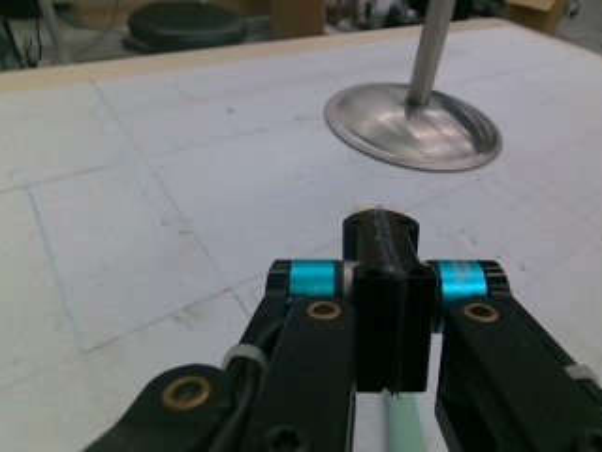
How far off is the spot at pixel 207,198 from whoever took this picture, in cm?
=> 25.2 cm
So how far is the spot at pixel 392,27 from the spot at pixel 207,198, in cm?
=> 245.6 cm
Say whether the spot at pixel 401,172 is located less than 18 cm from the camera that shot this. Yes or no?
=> No
